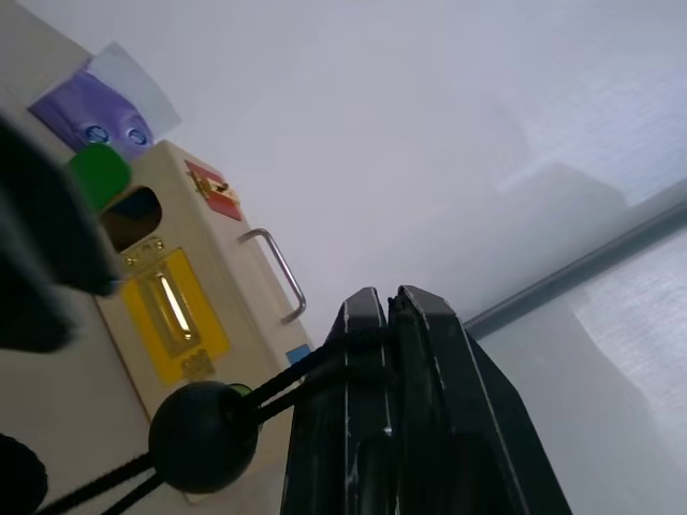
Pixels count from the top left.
Which is nearest the camera out of the spot at column 388, row 399 and the spot at column 646, row 226? Tell me briefly.

The spot at column 388, row 399, I think.

For this photo, is the spot at column 133, row 333 or the spot at column 344, row 364 closer to the camera? Tell me briefly.

The spot at column 344, row 364, it seems.

I'd like the distance from the camera to the spot at column 105, row 333. Report lengths in metres. Tell me briefly.

0.388 meters from the camera.

Depth to the spot at column 643, row 280, please. Report lengths in metres. Tell me briefly.

Close to 0.623 meters.

What distance separates the spot at column 486, row 361 from the camera? Report lengths in metres. Tell me briefly.

Looks like 0.070 meters.

